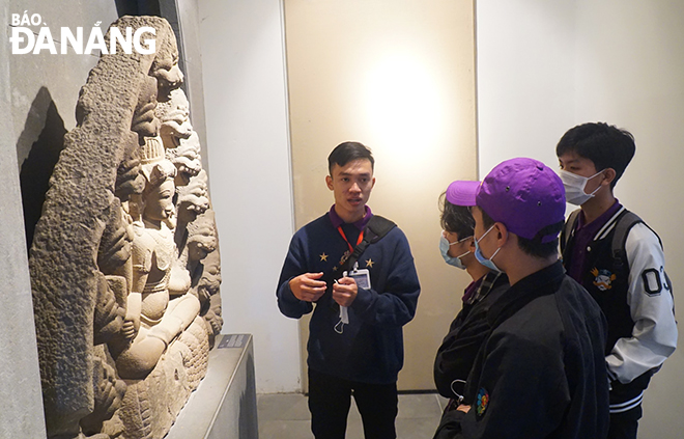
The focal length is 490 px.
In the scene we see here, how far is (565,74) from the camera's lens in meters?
3.82

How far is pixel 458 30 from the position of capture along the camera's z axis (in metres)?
3.78

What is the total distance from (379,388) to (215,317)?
1.07 m

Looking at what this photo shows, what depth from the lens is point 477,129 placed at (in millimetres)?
3887

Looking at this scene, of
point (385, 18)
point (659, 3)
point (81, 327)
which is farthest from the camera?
point (385, 18)

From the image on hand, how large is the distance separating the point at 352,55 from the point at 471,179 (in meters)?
1.34

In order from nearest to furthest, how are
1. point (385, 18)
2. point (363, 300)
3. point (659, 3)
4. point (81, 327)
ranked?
point (81, 327), point (363, 300), point (659, 3), point (385, 18)

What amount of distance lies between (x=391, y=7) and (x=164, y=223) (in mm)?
2566

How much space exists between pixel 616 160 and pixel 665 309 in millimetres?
665

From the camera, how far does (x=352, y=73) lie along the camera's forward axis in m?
3.80

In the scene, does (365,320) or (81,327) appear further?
(365,320)

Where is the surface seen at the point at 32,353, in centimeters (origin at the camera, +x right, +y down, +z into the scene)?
(-74, 32, 115)

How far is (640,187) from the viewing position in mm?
2951

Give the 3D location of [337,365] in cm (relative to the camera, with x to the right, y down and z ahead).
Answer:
(-2, 70, 231)

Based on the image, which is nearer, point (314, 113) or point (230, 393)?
point (230, 393)

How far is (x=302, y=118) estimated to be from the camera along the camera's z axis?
12.6 ft

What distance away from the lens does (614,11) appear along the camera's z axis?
3217mm

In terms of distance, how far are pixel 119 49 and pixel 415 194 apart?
8.39ft

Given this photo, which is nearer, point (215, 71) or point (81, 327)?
point (81, 327)

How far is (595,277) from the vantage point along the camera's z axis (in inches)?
81.2

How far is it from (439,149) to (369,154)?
1647mm

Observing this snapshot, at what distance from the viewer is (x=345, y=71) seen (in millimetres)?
3791

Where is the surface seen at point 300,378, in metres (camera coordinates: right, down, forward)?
(-0.35, 1.33, 4.07)
